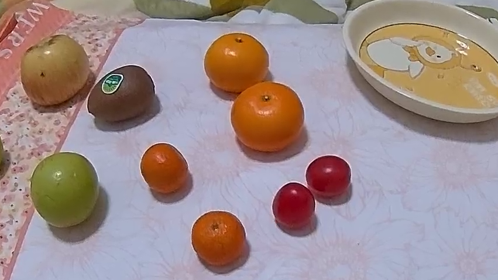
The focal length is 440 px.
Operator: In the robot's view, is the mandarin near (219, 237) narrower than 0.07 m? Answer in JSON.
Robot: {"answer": true}
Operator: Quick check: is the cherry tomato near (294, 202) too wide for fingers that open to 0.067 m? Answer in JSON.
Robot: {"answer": false}
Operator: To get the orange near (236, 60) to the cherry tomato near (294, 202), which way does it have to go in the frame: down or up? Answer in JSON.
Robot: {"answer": "down"}
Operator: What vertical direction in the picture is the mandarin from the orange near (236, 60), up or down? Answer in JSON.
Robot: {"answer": "down"}
